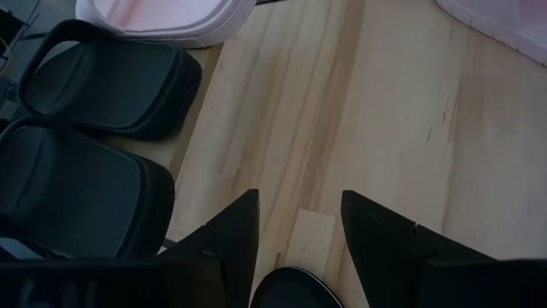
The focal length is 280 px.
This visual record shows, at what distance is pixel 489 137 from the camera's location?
0.805 ft

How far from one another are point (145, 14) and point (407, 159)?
11.33 inches

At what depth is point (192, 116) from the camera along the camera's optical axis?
0.24m

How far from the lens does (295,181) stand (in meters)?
0.32

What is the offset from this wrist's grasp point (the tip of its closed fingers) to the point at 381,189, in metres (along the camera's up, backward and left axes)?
(-0.013, -0.162, -0.094)

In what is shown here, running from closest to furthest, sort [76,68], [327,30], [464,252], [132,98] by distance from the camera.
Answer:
[464,252] → [132,98] → [76,68] → [327,30]

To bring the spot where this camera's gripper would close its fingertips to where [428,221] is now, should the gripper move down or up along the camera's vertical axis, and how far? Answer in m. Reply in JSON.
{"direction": "down", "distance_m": 0.038}

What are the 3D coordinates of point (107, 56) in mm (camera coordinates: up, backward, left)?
(95, -261, 160)

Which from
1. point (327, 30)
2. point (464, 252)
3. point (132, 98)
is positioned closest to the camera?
point (464, 252)

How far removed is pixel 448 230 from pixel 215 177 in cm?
26.6

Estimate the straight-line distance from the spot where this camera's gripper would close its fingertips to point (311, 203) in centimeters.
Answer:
19.4

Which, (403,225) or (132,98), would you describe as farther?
(132,98)

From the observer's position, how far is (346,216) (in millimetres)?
99

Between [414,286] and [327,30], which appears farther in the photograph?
[327,30]

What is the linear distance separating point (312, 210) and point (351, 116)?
113 mm

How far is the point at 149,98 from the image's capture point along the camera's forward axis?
218 mm

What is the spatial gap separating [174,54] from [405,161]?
231 millimetres

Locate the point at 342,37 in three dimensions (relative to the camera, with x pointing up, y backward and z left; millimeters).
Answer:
(152, -350, -85)

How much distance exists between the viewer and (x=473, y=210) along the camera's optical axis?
23.4cm

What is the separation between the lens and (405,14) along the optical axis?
321 mm

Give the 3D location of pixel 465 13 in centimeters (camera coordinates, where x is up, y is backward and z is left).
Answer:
(15.3, -29.1, -20.2)

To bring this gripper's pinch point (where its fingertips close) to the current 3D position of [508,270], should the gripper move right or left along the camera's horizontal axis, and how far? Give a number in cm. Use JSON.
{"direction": "right", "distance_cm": 2.3}

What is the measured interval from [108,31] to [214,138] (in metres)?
0.17

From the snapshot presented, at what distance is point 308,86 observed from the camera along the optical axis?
34.7cm

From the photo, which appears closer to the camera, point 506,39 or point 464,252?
point 464,252

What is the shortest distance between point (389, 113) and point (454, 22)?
12.0cm

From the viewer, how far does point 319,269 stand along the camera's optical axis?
10.77 inches
